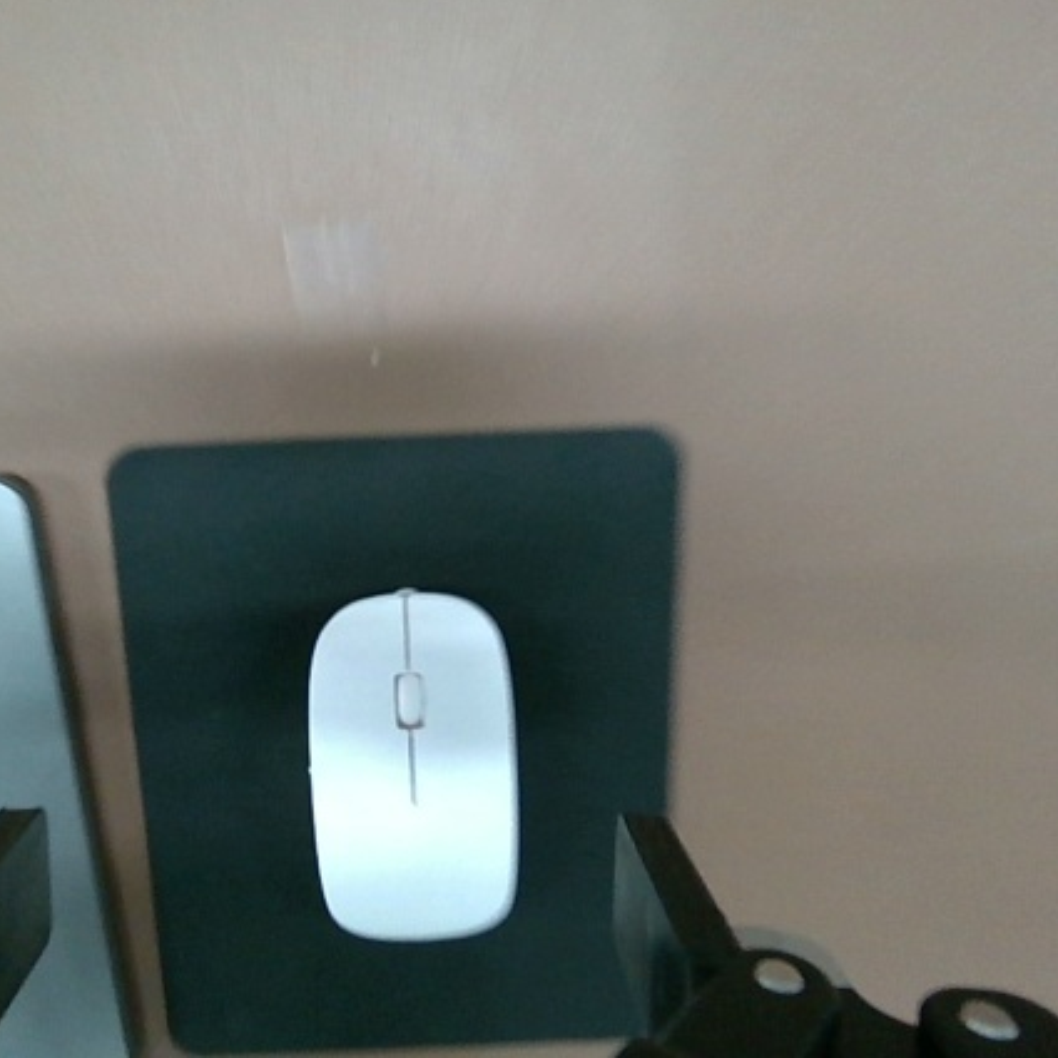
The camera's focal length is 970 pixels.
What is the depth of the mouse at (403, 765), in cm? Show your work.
Real size ≈ 5.9 cm
Edges: (309, 769), (515, 761)
Apparent size = √((515 - 309)² + (769 - 761)²) = 206 px
Distance from the camera = focal length × real size / apparent size = 970 × 5.9 / 206 = 27.8 cm
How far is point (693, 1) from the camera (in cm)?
24.6
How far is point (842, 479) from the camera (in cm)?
27.6
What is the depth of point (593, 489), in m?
0.274
